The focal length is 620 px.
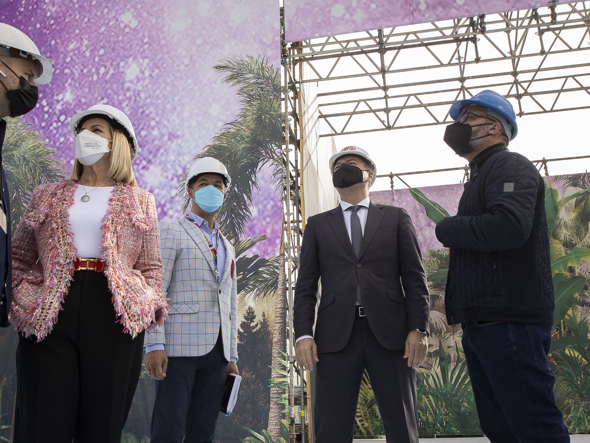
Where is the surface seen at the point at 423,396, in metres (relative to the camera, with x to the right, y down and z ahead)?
(1.92, 2.63, 9.22)

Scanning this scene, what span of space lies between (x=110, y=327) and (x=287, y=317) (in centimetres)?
411

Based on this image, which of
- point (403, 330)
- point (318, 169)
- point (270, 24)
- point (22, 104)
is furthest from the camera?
point (318, 169)

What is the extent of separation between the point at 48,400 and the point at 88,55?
5.58 metres

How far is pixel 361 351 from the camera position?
80.3 inches

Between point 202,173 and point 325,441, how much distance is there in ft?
3.55

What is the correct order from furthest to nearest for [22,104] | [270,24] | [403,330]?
1. [270,24]
2. [403,330]
3. [22,104]

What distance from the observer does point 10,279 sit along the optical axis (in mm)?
1458

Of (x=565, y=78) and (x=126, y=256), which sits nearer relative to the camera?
(x=126, y=256)

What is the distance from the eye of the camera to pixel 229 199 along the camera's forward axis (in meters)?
5.89

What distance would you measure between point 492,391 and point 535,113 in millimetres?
8580

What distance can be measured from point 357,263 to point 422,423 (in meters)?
7.84

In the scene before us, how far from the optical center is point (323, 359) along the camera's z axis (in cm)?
206

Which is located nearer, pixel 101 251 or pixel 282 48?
pixel 101 251

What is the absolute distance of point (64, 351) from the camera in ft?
4.86

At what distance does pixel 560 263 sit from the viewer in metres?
9.59

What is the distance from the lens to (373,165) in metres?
2.28

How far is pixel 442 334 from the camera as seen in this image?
30.9 feet

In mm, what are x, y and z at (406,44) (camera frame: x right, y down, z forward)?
(1412, -2235, 8039)

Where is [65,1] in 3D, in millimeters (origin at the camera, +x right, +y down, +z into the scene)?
(-2403, -2291, 6610)

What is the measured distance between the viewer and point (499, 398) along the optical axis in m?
1.67

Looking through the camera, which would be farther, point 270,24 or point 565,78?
point 565,78

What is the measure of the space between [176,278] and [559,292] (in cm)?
842
